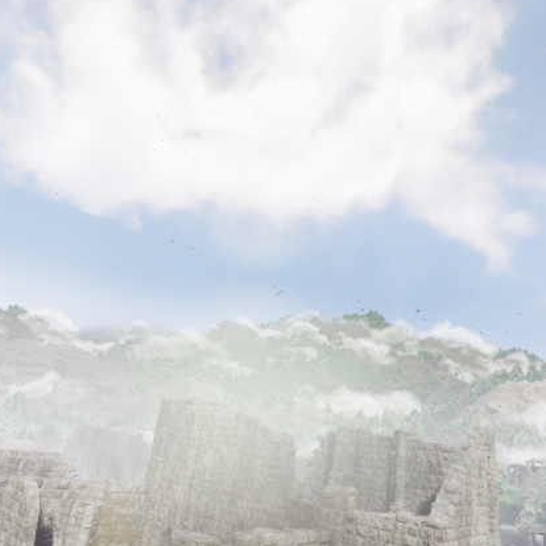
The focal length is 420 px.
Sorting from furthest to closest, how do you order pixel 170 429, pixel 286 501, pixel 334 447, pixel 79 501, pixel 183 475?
pixel 334 447
pixel 170 429
pixel 183 475
pixel 79 501
pixel 286 501

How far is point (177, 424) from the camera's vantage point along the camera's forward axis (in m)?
30.3

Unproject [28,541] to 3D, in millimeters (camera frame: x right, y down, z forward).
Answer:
(-11804, 13130, 19581)

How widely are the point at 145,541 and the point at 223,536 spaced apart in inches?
268

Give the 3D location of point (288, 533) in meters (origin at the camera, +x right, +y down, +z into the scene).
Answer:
(0.59, 11.26, 17.71)

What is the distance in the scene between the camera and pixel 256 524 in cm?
2351

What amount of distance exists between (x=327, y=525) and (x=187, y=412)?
42.8 ft

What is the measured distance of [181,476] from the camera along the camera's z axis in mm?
28070

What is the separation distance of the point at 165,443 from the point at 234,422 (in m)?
6.35

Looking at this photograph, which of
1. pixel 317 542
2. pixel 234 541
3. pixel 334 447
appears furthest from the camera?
pixel 334 447

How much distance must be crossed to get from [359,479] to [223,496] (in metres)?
10.6

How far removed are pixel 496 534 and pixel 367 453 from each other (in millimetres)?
8907

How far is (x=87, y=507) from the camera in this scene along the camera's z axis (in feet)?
80.7

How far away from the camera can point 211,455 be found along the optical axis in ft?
87.9

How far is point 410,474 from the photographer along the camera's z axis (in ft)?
93.6

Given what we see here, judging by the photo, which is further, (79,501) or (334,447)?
(334,447)

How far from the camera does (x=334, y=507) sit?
21.1 meters

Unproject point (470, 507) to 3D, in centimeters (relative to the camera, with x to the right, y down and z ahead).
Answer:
(1033, 1261, 2239)

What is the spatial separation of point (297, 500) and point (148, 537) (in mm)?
12189

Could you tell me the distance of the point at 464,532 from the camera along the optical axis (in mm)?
21048

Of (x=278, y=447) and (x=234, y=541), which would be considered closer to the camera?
(x=234, y=541)

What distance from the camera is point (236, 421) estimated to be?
2727 centimetres

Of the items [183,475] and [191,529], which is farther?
[183,475]
